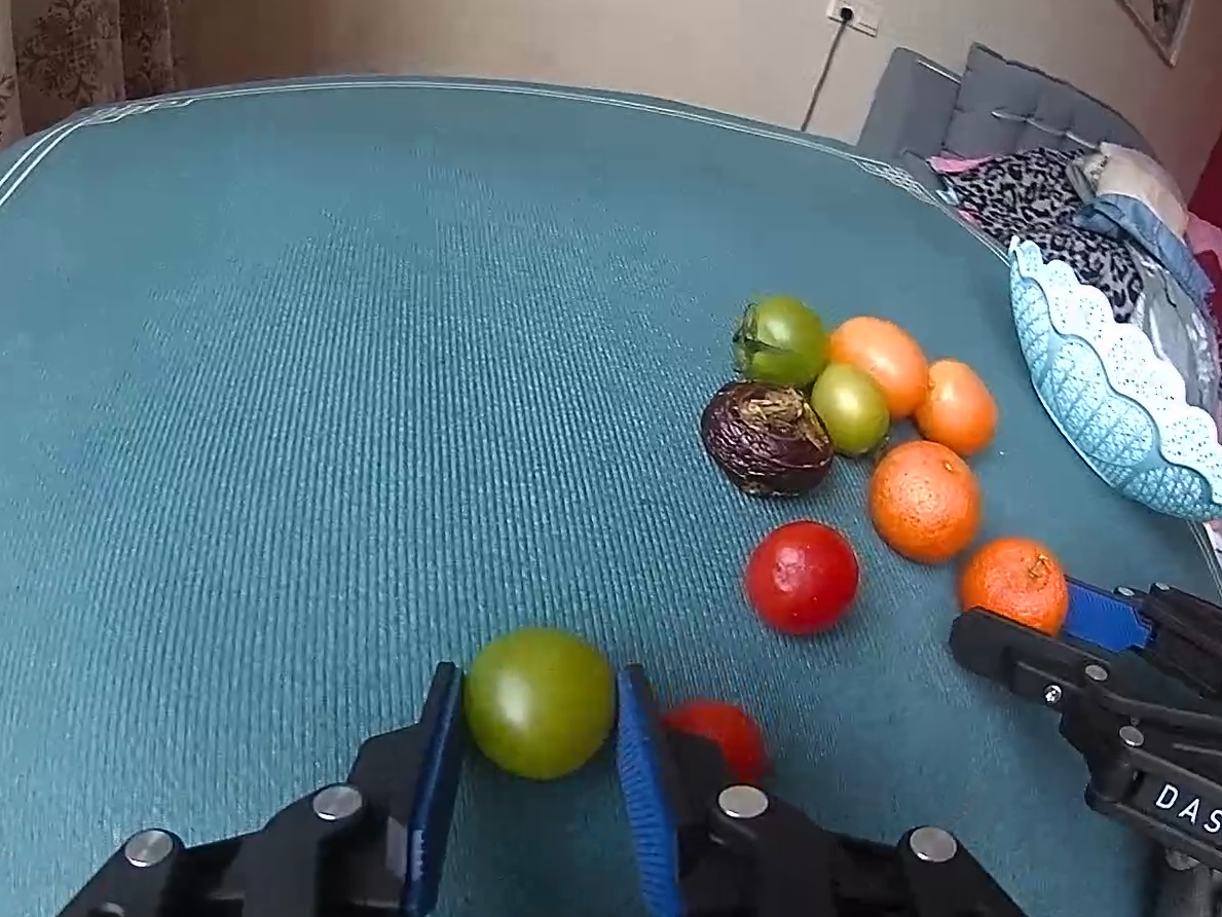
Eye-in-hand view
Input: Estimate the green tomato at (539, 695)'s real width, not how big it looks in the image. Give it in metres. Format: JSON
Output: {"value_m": 0.028}
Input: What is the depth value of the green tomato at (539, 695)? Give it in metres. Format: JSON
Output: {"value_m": 0.108}
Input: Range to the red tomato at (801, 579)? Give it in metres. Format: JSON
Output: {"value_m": 0.142}
